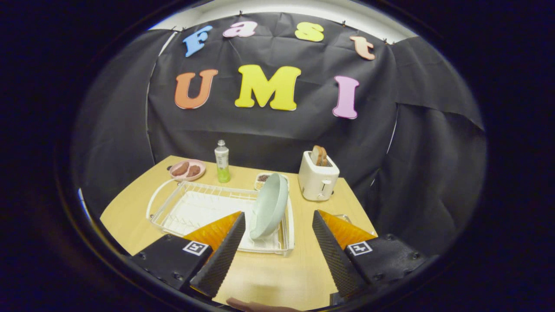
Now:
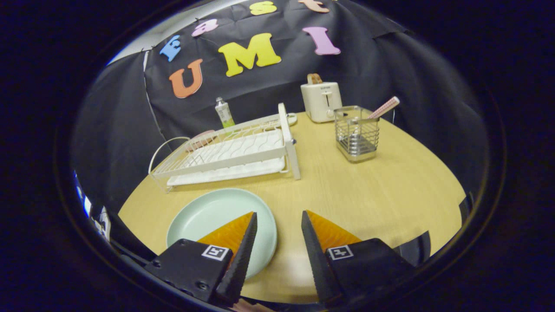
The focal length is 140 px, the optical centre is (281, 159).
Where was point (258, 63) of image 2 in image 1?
[272, 103]
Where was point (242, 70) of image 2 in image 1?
[252, 105]
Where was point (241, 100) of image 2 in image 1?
[239, 139]
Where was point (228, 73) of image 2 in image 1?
[237, 102]
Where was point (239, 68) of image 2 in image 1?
[250, 101]
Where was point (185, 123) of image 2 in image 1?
[176, 137]
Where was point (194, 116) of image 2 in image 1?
[186, 133]
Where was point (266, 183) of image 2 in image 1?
[259, 258]
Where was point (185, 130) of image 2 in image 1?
[174, 144]
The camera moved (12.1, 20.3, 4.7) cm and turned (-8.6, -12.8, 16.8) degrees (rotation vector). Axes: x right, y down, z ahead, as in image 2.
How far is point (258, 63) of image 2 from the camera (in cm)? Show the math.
Match in image 1: (272, 103)
Lens distortion: too large to triangulate
Estimated depth ≈ 61.4 cm
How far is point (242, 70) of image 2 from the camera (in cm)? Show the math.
Match in image 1: (252, 105)
Lens distortion: too large to triangulate
Estimated depth ≈ 63.9 cm
